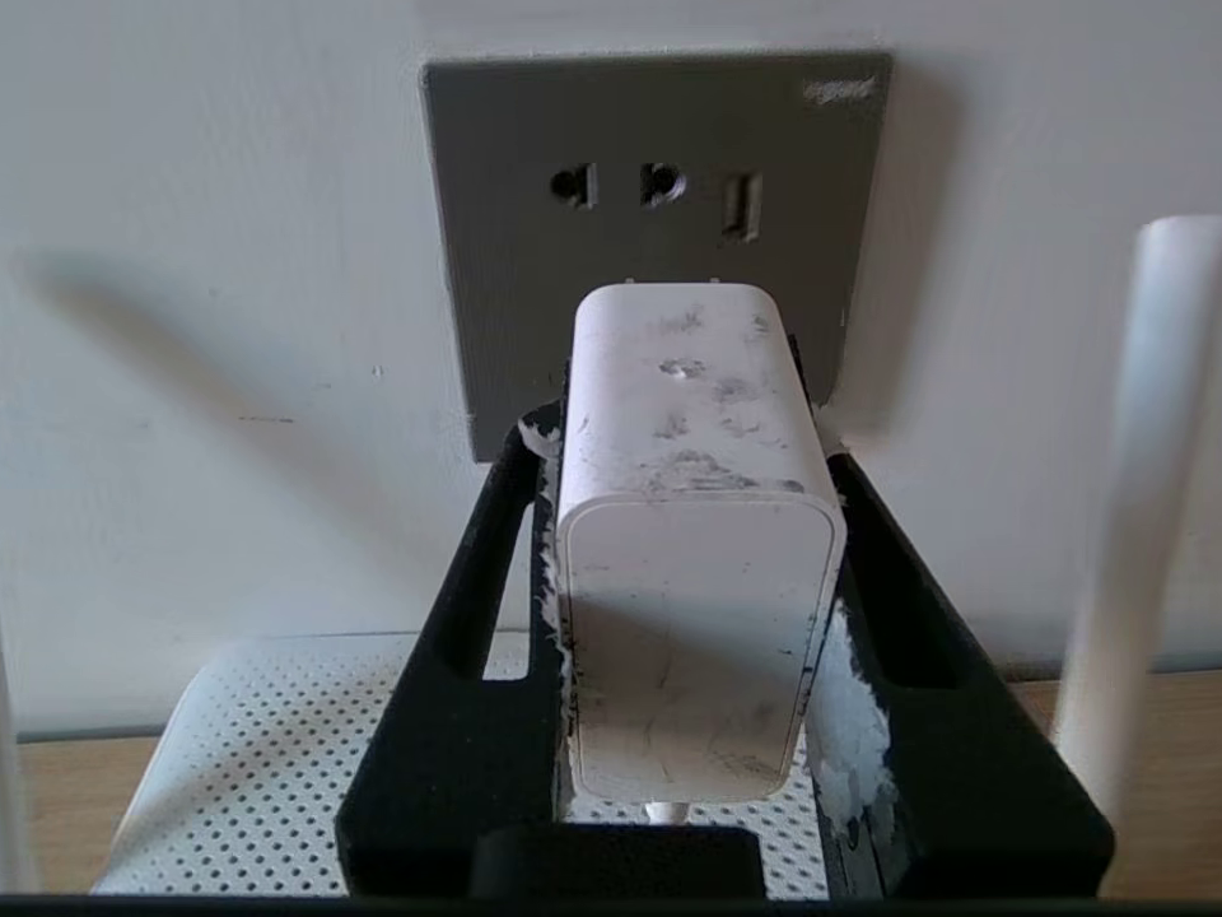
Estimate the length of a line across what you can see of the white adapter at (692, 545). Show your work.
Physical span ≈ 3.1 cm
Edges: (555, 536), (843, 555)
Span in pixels = √((843 - 555)² + (555 - 536)²) = 289 px
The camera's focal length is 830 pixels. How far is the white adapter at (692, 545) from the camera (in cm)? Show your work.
Distance from the camera = focal length · physical span / span in pixels = 830 · 3.1 / 289 = 8.9 cm
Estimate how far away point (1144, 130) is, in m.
0.167
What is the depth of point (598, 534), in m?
0.087
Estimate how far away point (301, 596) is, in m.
0.236
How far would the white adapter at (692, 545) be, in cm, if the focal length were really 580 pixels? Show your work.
Distance from the camera = focal length · physical span / span in pixels = 580 · 3.1 / 289 = 6.2 cm
